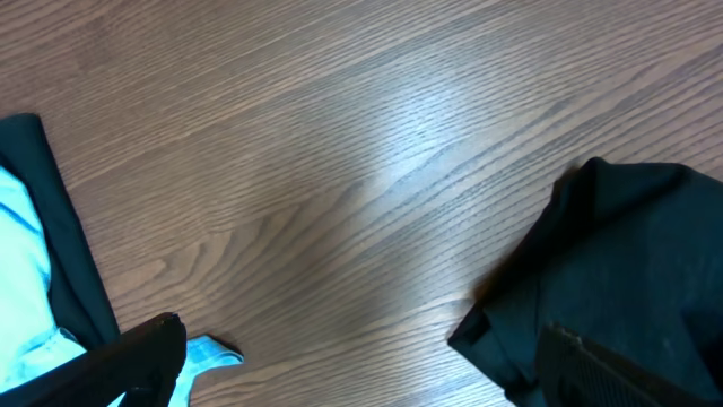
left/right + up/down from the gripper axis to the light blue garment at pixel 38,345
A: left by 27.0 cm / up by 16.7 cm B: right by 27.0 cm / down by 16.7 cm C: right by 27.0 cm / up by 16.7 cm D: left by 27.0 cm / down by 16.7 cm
D: left by 27.0 cm / down by 16.7 cm
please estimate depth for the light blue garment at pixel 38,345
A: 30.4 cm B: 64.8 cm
A: 30.4 cm
